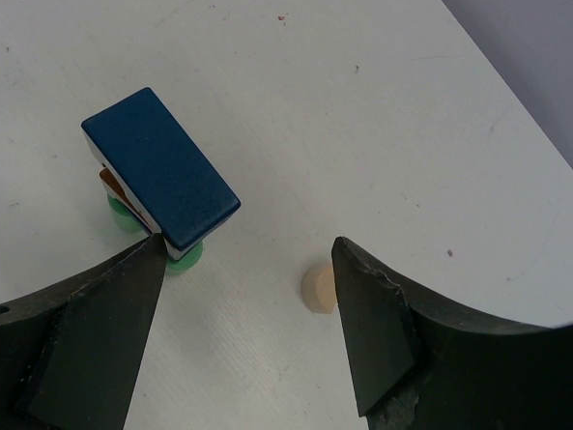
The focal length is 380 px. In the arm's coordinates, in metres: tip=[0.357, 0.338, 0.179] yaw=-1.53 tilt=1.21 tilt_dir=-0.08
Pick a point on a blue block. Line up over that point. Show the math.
Blue block: at (168, 179)
Spot straight below the gripper: (197, 283)
Offset right in the image ≈ -0.033 m
Offset up in the image ≈ 0.020 m
Image right, in the arm's axes = (cos(yaw), sin(yaw)) = (cos(-1.53), sin(-1.53)) = (0.041, -0.999)
Image up, in the arm's axes = (-sin(yaw), cos(yaw)) = (0.999, 0.041)
Move = offset right * image right + offset up * image up = -0.033 * (0.041, -0.999) + 0.020 * (0.999, 0.041) = (0.019, 0.034) m
Target = tip + move = (0.357, 0.338) + (0.019, 0.034) = (0.376, 0.372) m
Length of the move = sqrt(0.019^2 + 0.034^2) = 0.039 m
Lined up already (within 0.02 m)? 0.039 >= 0.02, so no
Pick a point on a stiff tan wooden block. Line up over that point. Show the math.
Stiff tan wooden block: at (318, 292)
Spot straight below the gripper: (197, 283)
Offset right in the image ≈ 0.089 m
Offset up in the image ≈ -0.007 m
Image right, in the arm's axes = (cos(yaw), sin(yaw)) = (cos(-1.53), sin(-1.53)) = (0.041, -0.999)
Image up, in the arm's axes = (-sin(yaw), cos(yaw)) = (0.999, 0.041)
Move = offset right * image right + offset up * image up = 0.089 * (0.041, -0.999) + (-0.007) * (0.999, 0.041) = (-0.003, -0.089) m
Target = tip + move = (0.357, 0.338) + (-0.003, -0.089) = (0.354, 0.249) m
Length of the move = sqrt((-0.003)^2 + (-0.089)^2) = 0.089 m
Lined up already (within 0.02 m)? 0.089 >= 0.02, so no
